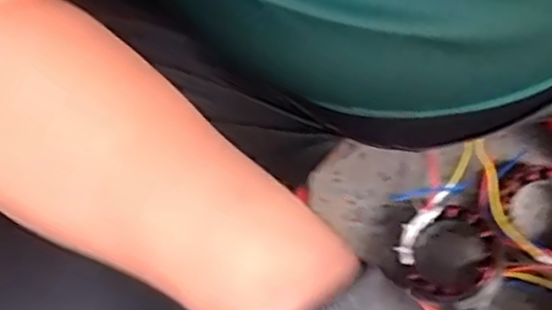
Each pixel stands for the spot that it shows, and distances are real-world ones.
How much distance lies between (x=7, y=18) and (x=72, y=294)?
13.8 cm

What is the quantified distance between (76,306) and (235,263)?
10.5 centimetres

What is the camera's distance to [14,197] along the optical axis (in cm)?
33.1

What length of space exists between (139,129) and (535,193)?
61.3 cm

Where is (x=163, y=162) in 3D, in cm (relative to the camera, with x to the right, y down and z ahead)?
(-5.3, 0.4, 34.4)

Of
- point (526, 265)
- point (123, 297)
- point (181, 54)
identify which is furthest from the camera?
point (526, 265)

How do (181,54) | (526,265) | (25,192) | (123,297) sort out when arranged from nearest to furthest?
(25,192) < (123,297) < (181,54) < (526,265)

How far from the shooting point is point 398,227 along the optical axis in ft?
2.740

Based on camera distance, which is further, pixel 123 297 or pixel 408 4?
pixel 123 297

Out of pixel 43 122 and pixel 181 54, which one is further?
pixel 181 54

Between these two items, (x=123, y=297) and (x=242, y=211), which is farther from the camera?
(x=123, y=297)

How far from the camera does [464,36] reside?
1.140 ft

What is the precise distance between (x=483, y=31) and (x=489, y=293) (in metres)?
0.485

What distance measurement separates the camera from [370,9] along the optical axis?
1.141 ft

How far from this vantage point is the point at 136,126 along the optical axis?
13.82 inches

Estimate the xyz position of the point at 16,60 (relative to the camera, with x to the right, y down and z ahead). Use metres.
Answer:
(-0.118, -0.043, 0.338)

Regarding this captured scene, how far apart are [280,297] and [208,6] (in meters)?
0.233

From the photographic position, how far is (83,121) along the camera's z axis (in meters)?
0.343

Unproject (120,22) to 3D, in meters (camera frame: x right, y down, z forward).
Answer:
(-0.096, -0.082, 0.451)

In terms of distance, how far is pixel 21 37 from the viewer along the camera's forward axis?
13.53 inches

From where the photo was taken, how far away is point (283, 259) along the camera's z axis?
31.6 cm

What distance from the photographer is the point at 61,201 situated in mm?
331

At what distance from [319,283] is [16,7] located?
192mm
